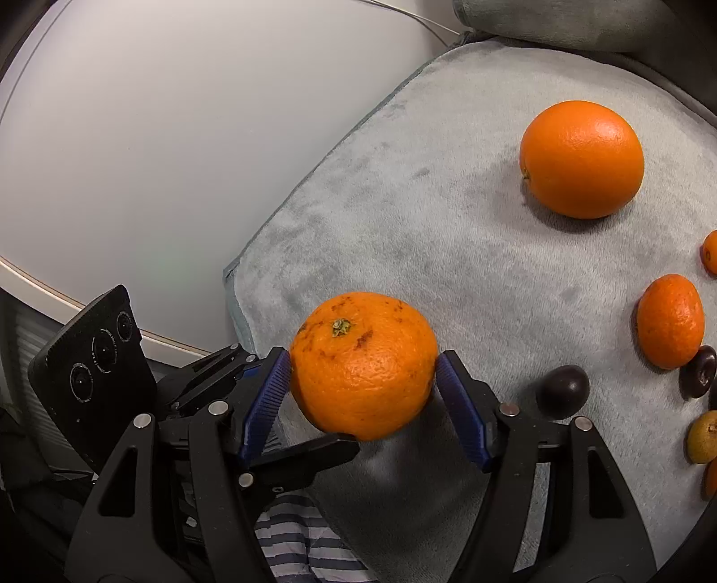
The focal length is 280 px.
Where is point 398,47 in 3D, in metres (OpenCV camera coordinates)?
(0.044, -0.272, 0.229)

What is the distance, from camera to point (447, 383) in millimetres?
99

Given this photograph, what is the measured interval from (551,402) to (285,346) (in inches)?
6.65

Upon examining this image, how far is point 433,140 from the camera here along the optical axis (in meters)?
0.19

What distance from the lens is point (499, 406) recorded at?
7.4cm

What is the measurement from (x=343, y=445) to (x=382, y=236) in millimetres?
129

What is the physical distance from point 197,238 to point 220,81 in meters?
0.17

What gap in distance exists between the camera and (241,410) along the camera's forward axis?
0.07 m

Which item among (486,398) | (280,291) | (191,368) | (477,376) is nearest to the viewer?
(486,398)

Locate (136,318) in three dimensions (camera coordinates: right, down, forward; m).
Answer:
(-0.292, 0.046, 0.271)

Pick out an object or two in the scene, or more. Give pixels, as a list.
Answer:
- yellow-brown fruit [704, 437]

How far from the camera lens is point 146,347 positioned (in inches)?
11.75

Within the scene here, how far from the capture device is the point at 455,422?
87mm

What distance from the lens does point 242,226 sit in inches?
11.21

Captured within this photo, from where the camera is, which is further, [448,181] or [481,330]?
[448,181]

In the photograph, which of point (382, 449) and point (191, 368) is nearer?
point (382, 449)

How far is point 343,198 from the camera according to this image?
0.724 ft

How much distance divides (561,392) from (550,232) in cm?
8.3
